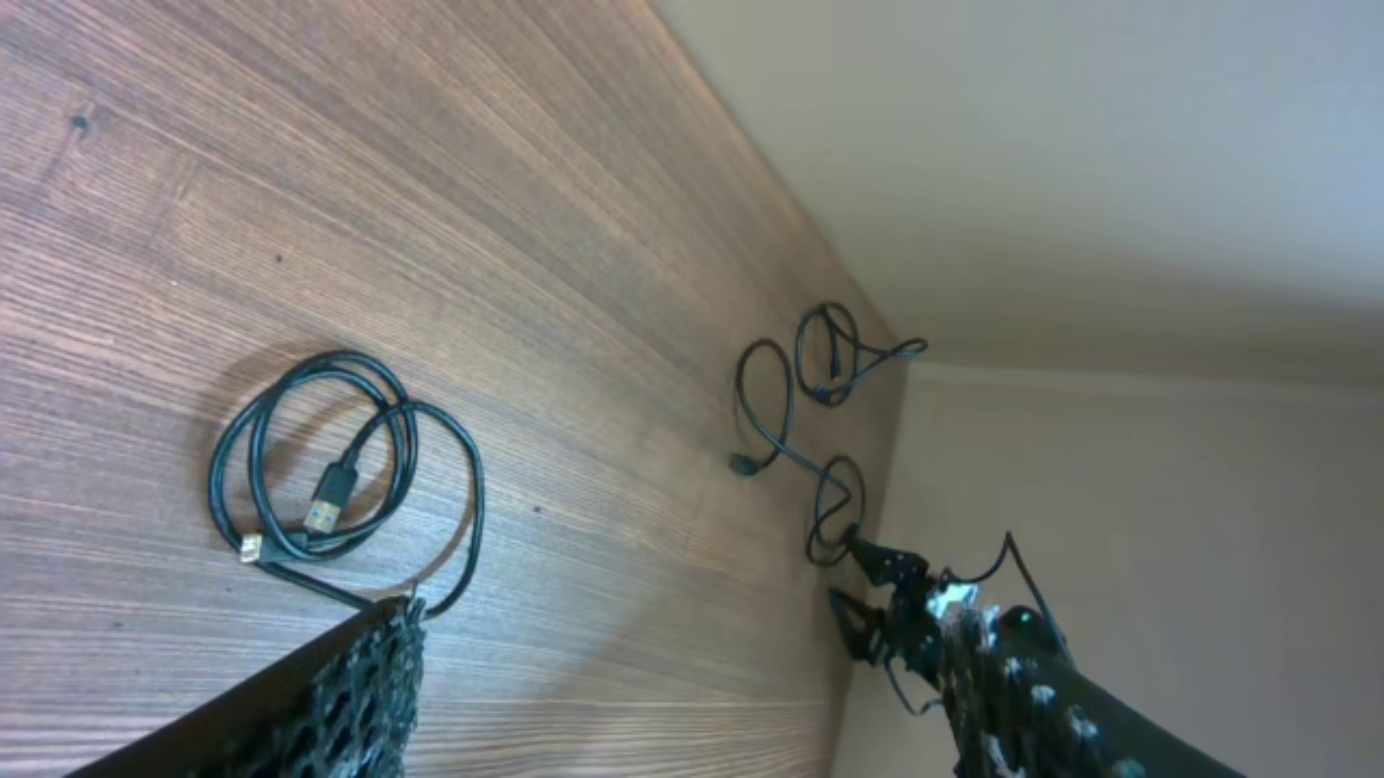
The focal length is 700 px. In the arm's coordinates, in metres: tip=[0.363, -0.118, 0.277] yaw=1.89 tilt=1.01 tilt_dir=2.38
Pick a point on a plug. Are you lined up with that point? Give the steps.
Plug: pixel (338, 478)
Where the gripper would land if it went straight down: (63, 453)
Offset right in the picture ≈ 0.095 m
Offset up in the picture ≈ -0.021 m
Picture right, in the arm's axes = (cos(yaw), sin(yaw)) = (cos(1.89), sin(1.89)) = (-0.314, 0.949)
Picture up, in the arm's axes = (-sin(yaw), cos(yaw)) = (-0.949, -0.314)
Move = offset right × picture right + offset up × picture up = 0.095 × (-0.314, 0.949) + (-0.021) × (-0.949, -0.314) = (-0.010, 0.097) m
Goal = tip + move = (0.363, -0.118) + (-0.010, 0.097) = (0.353, -0.021) m
Distance to move = √((-0.010)² + 0.097²) = 0.098 m
Lined up (within 0.02 m)? 0.098 ≥ 0.02, so no
